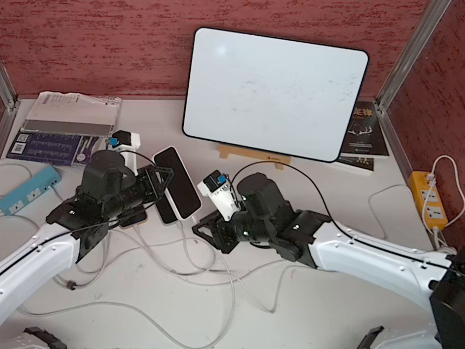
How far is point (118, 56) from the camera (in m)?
1.154
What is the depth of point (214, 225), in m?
0.727
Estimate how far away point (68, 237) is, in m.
0.568
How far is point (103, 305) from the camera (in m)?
0.842
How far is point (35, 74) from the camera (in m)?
1.208
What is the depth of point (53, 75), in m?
1.214
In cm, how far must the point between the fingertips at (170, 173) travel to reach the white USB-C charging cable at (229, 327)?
33.3
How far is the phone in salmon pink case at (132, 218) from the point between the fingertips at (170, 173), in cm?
20.8
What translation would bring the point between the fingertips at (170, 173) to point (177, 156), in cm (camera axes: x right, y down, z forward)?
1.5, -3.6, 2.4
